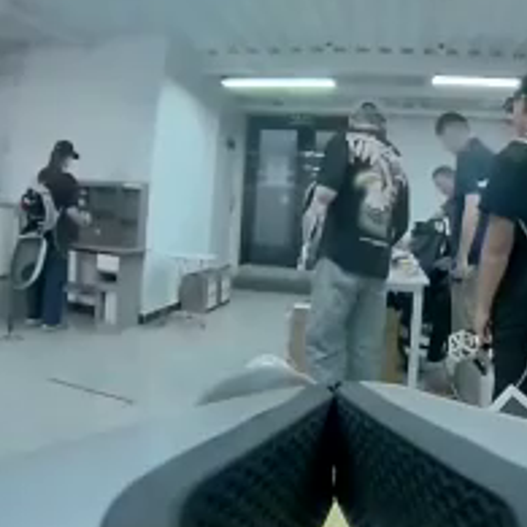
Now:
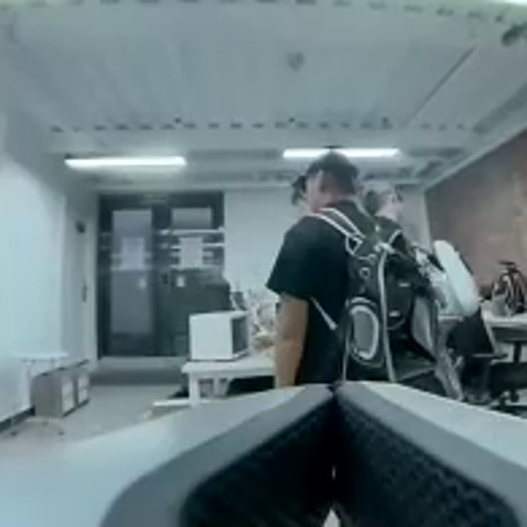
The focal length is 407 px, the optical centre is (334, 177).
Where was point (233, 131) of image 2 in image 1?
[383, 55]
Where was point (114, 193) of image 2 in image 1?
[264, 113]
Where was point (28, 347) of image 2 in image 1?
[181, 248]
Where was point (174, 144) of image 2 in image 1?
[324, 67]
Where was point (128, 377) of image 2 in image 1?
[265, 284]
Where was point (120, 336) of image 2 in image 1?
[260, 246]
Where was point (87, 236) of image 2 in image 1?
[237, 153]
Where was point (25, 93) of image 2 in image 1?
[184, 18]
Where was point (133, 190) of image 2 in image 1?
[282, 111]
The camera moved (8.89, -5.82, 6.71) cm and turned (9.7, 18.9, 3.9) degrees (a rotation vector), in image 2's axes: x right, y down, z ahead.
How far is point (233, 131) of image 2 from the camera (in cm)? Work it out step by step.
Same point in image 1: (383, 55)
Lens distortion: small
With the camera's turn undone = (383, 55) rotated by (-9.7, -18.9, -3.9) degrees = (242, 128)
Shift in x = 242 - 233 = 9 px, too small to triangulate
Estimated depth ≈ 432.8 cm
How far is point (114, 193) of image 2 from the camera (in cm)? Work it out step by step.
Same point in image 1: (264, 113)
Lens distortion: too large to triangulate
Estimated depth ≈ 513.6 cm
